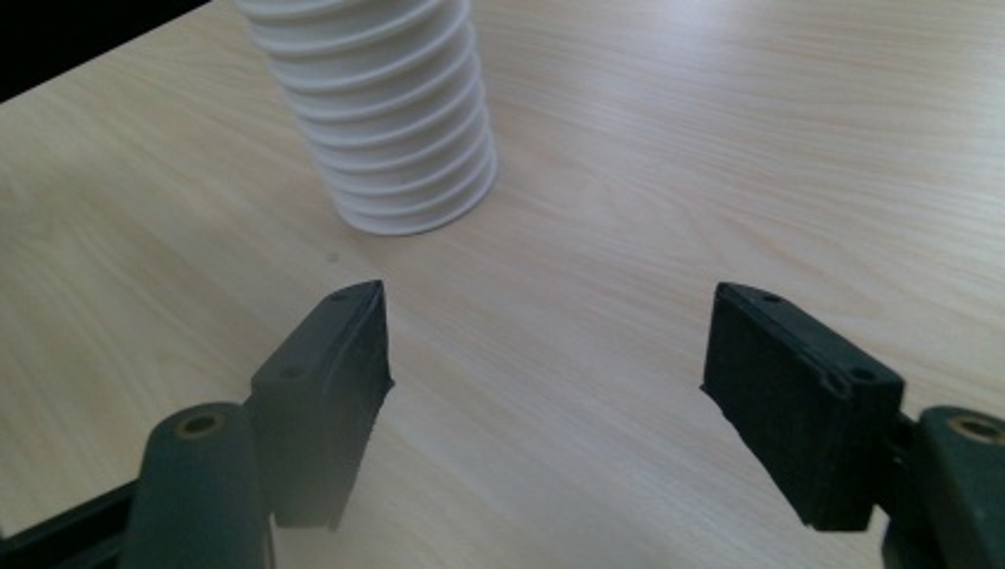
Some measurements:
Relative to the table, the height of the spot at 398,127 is 0.055 meters.
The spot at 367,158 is 0.044 meters above the table.
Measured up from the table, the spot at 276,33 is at 0.096 meters.
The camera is 0.163 meters above the table.
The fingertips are 0.072 meters off the table.
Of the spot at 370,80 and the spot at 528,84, the spot at 528,84 is lower.
